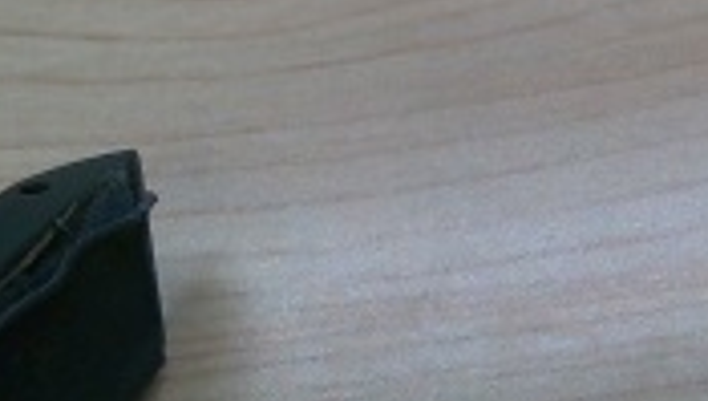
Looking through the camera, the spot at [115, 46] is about 12.1 cm away.
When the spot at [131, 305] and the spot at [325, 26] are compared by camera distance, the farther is the spot at [325, 26].
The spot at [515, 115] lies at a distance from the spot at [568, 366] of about 3.2 cm.
